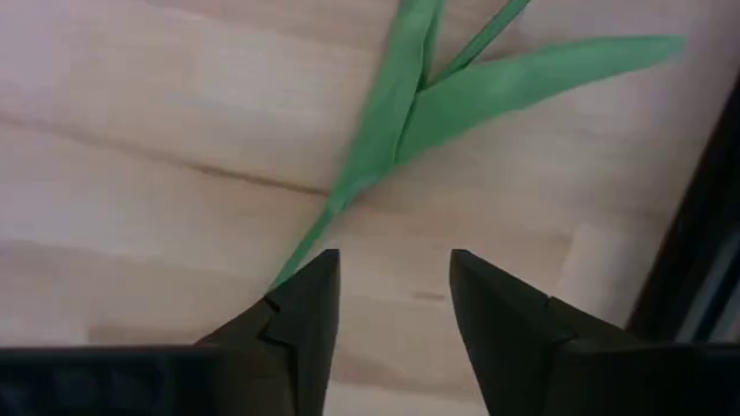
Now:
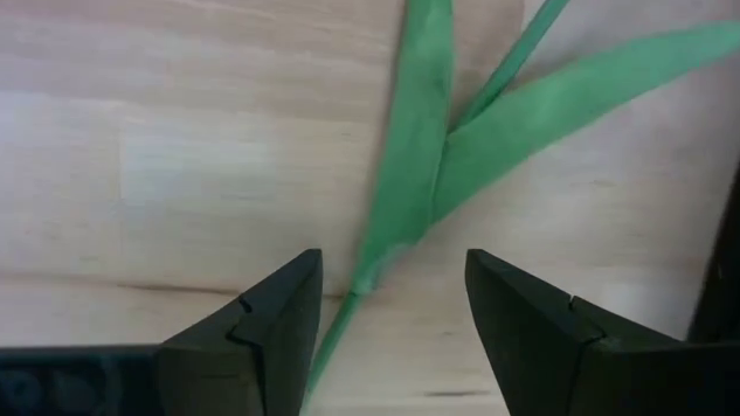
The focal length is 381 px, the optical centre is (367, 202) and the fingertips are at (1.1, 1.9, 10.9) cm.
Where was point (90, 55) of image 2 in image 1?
out of view
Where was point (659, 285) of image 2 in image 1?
[629, 233]
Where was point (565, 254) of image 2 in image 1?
[544, 189]
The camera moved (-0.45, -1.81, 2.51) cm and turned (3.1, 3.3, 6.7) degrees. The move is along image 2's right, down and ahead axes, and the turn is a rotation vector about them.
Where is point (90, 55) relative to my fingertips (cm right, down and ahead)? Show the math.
In image 1: out of view, so can't triangulate
Estimated depth ≈ 9.4 cm
Right of the camera ≈ -7.0 cm
Down from the camera ≈ -3.7 cm
Offset = (right, down, depth) - fingertips = (-7.0, -3.7, 9.4) - (1.1, 1.9, 10.9) = (-8.1, -5.6, -1.5) cm
Between the fingers? no
